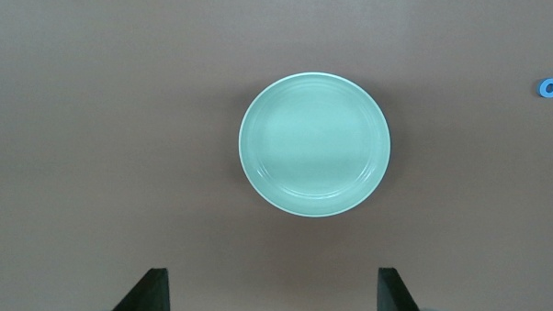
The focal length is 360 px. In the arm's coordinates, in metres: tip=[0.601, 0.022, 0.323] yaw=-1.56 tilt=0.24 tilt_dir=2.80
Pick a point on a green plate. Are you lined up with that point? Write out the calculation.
Green plate: at (315, 135)
Where the gripper would land: (308, 112)
Offset right in the image ≈ 0.009 m
Offset up in the image ≈ -0.031 m
Image right, in the arm's axes = (cos(yaw), sin(yaw)) = (cos(-1.56), sin(-1.56)) = (0.011, -1.000)
Image up, in the arm's axes = (-sin(yaw), cos(yaw)) = (1.000, 0.011)
Move = offset right * image right + offset up * image up = 0.009 * (0.011, -1.000) + (-0.031) * (1.000, 0.011) = (-0.031, -0.009) m
Goal = tip + move = (0.601, 0.022) + (-0.031, -0.009) = (0.570, 0.013) m
Distance to move = sqrt((-0.031)^2 + (-0.009)^2) = 0.032 m
Lined up (within 0.02 m)? 0.032 >= 0.02, so no
